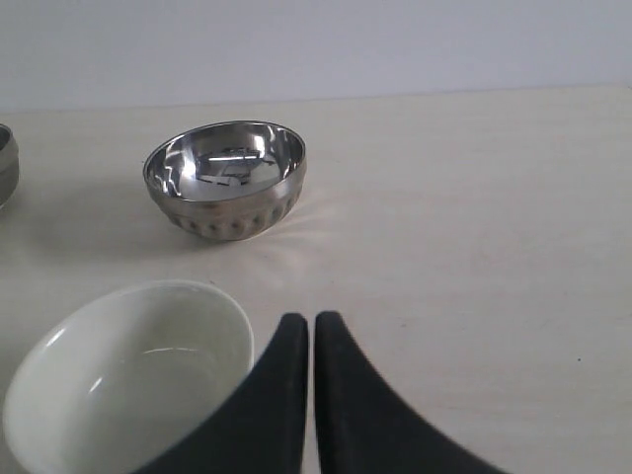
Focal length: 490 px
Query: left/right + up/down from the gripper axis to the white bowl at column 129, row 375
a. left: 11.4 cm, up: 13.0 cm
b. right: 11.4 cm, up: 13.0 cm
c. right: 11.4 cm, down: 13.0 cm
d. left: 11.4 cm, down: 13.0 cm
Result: d
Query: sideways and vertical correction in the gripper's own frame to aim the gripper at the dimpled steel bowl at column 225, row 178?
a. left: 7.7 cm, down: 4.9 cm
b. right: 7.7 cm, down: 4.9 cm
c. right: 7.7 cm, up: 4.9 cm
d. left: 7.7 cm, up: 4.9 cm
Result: a
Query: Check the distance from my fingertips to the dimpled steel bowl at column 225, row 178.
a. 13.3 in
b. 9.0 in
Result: a
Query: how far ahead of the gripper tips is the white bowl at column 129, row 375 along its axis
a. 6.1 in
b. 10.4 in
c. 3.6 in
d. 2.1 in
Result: a
